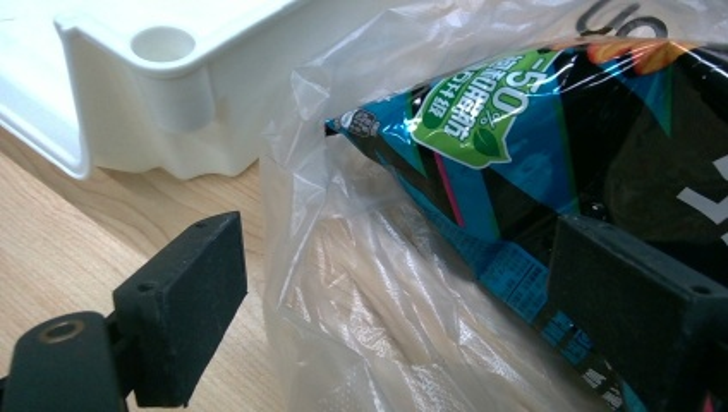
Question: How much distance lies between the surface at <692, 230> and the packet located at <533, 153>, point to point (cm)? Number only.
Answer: 4.8

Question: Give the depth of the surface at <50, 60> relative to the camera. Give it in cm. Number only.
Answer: 18.7

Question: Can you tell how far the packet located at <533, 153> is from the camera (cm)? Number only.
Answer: 12.4

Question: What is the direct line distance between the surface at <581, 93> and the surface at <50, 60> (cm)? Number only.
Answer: 23.9

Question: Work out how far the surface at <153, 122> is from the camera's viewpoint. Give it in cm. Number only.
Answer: 11.8

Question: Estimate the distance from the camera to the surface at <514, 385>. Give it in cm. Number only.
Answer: 14.1

